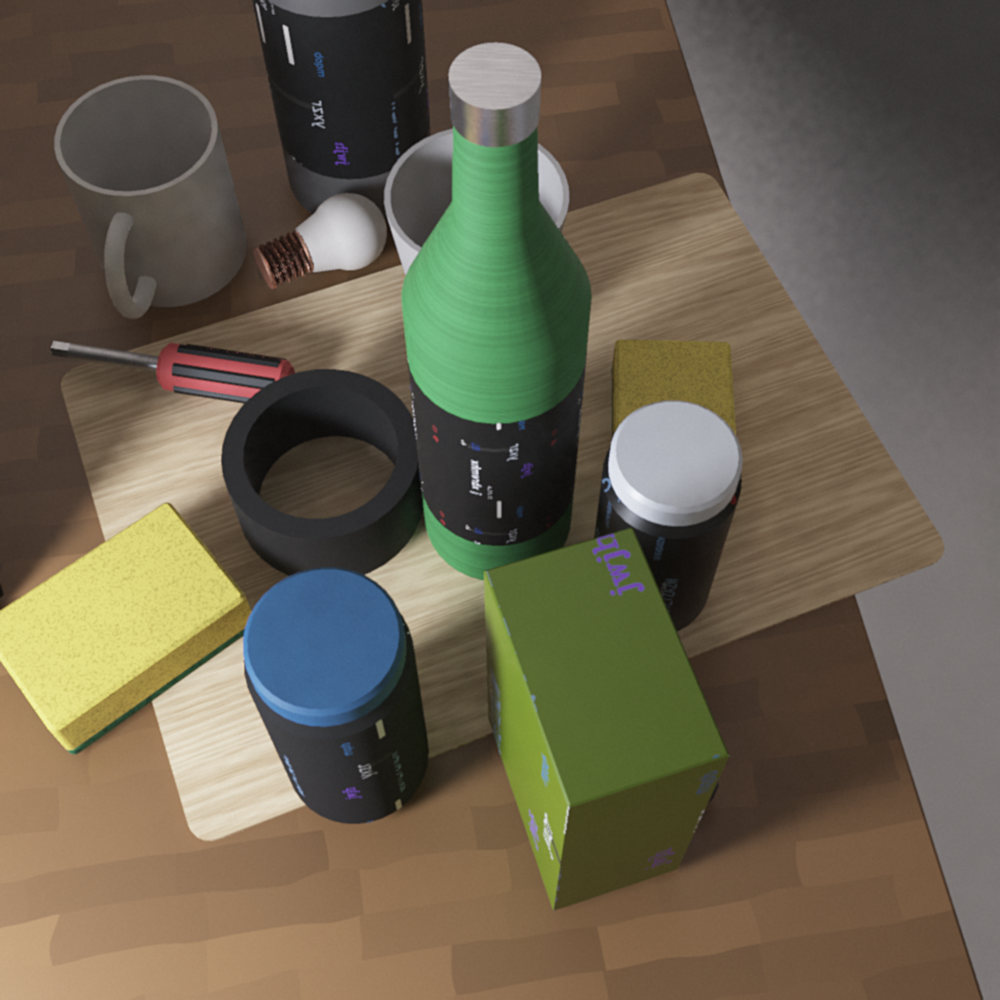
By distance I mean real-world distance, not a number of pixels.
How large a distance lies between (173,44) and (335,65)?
9.20 inches

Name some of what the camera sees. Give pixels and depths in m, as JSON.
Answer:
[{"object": "bottle", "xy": [496, 332], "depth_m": 0.509}]

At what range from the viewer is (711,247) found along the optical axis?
787 millimetres

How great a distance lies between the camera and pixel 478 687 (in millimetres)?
655

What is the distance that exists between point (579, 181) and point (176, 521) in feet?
1.077

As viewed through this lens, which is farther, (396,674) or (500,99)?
(396,674)

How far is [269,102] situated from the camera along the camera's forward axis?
847 millimetres

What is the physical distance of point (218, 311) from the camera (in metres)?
0.768

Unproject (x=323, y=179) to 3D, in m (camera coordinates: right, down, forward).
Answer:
(-0.100, -0.182, 0.767)

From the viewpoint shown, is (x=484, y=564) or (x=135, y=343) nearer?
(x=484, y=564)

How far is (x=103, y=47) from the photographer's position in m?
0.871

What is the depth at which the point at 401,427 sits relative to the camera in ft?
2.200

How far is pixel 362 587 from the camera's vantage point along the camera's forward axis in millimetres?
522

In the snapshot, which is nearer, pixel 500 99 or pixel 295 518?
pixel 500 99

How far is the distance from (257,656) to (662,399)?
28.6 cm

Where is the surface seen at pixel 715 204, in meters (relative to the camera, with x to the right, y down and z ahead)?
(0.128, -0.176, 0.802)

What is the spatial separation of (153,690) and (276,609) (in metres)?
0.157

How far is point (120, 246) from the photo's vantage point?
0.692 m
